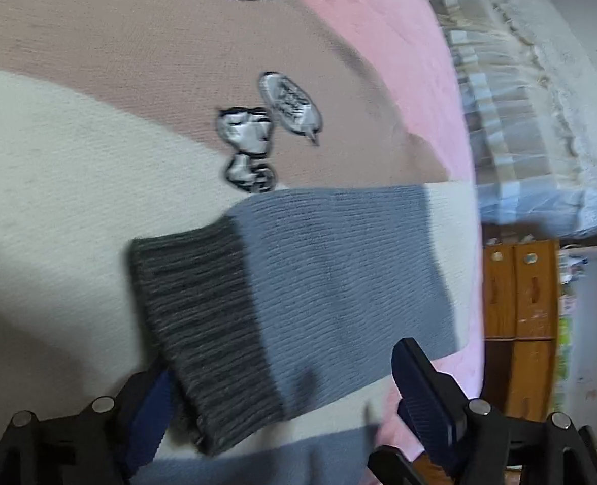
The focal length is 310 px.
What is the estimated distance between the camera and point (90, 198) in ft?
0.271

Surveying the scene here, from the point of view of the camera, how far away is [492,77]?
0.921 metres

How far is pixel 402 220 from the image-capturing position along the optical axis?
0.644 ft

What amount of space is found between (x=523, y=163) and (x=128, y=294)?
1.143 metres

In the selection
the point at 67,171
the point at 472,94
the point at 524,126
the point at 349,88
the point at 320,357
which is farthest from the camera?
the point at 472,94

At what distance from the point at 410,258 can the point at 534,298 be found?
0.976m

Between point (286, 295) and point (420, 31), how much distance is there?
0.555m

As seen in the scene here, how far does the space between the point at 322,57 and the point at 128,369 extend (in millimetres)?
209

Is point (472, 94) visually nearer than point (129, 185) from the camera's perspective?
No

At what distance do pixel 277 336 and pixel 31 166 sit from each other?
0.367 feet

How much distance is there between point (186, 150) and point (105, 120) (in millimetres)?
34

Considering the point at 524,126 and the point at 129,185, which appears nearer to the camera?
the point at 129,185

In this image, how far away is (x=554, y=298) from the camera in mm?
775

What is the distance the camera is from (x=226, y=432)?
0.309ft

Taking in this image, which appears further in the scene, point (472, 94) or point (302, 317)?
point (472, 94)

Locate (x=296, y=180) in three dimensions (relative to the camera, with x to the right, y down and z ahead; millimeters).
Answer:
(-1, -31, 153)

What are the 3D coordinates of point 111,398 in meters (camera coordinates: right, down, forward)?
(-0.050, 0.041, 0.065)

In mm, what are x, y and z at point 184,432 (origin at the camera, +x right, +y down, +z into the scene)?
(-42, 69, 93)

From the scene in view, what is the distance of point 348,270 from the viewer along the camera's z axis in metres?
0.155

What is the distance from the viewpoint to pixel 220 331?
0.343ft

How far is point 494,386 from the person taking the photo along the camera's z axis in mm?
866

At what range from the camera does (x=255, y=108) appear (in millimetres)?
138

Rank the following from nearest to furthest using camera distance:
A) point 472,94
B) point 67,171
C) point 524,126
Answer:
1. point 67,171
2. point 524,126
3. point 472,94
